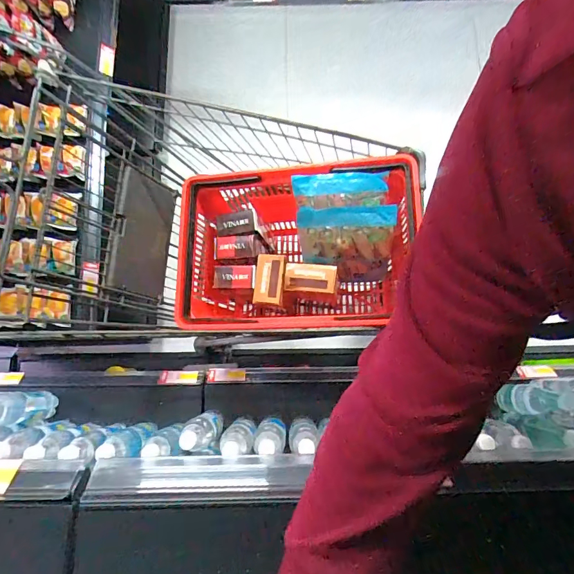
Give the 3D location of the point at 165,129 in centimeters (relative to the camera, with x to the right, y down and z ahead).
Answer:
(-26.2, -34.1, 84.5)

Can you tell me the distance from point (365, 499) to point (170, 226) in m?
0.797

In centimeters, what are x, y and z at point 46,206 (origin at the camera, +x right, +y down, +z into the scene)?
(-62.1, -20.7, 101.0)

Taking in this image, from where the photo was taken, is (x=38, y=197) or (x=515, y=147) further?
(x=38, y=197)

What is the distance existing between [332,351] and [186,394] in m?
0.515

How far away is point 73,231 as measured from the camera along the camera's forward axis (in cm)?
104.8

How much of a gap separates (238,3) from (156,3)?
0.969ft

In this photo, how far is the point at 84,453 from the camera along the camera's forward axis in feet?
2.521

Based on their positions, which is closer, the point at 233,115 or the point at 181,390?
the point at 233,115

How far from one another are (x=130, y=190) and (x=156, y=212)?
3.39 inches

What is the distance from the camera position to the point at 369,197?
771 mm

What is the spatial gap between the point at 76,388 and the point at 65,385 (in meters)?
0.030

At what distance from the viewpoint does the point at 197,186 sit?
835 millimetres

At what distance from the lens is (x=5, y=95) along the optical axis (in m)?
1.056

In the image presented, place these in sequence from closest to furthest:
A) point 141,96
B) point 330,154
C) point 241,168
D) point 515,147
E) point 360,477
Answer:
1. point 515,147
2. point 360,477
3. point 141,96
4. point 330,154
5. point 241,168

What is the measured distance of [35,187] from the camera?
1.054m

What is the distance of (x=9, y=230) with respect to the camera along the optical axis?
1030 millimetres

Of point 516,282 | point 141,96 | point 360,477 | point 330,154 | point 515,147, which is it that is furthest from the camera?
point 330,154

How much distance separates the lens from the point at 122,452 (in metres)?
0.767

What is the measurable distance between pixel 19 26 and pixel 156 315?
0.813 metres

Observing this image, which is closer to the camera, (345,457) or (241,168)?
(345,457)

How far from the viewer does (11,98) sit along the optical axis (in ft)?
3.468

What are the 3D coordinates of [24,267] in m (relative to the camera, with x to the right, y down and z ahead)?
(-0.681, -0.051, 1.016)
